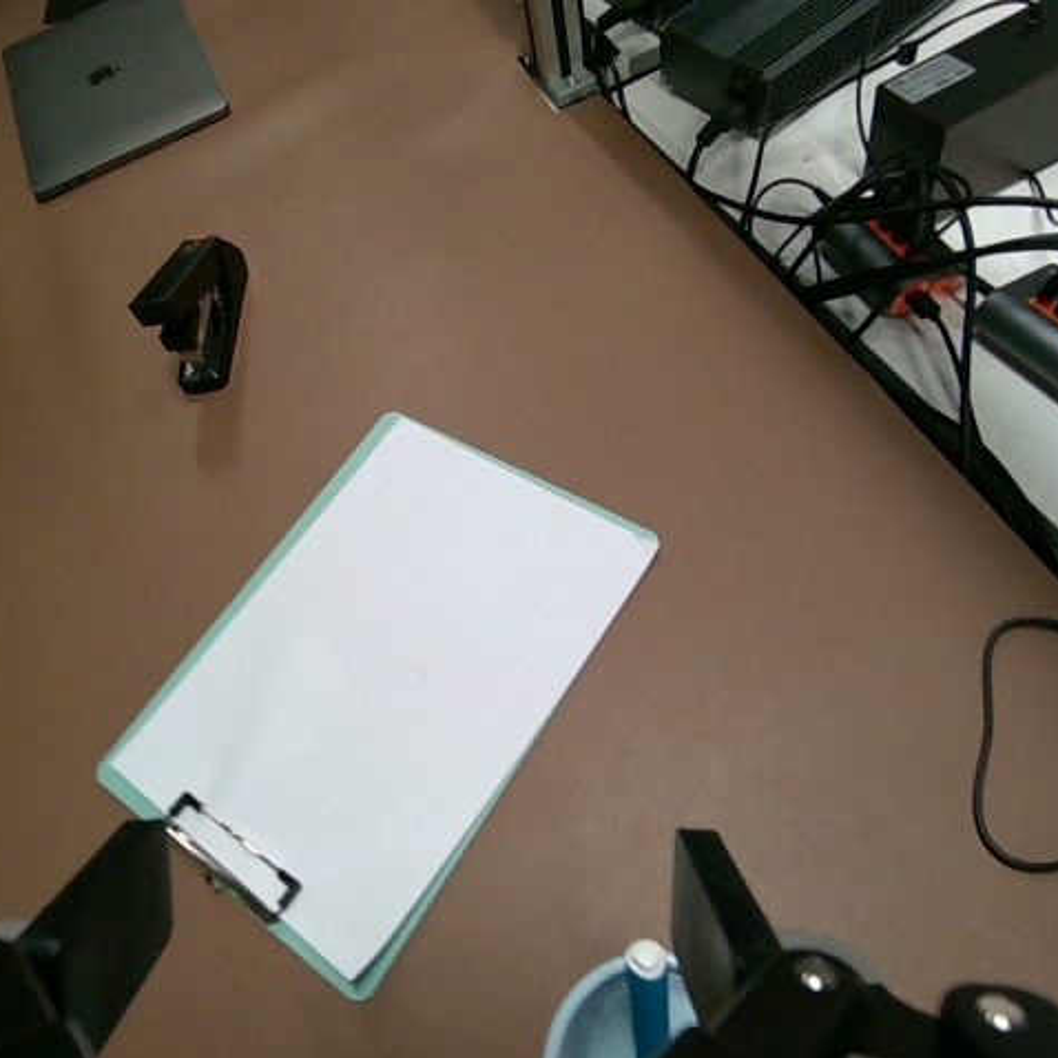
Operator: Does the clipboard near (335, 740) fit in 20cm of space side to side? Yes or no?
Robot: No.
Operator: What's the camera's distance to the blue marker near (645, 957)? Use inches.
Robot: ~12.2in.
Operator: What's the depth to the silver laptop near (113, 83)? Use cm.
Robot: ~89.8cm.
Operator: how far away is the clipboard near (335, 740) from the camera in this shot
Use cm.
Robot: ~50.1cm.
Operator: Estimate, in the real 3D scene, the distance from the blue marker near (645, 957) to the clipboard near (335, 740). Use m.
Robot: ~0.242m.
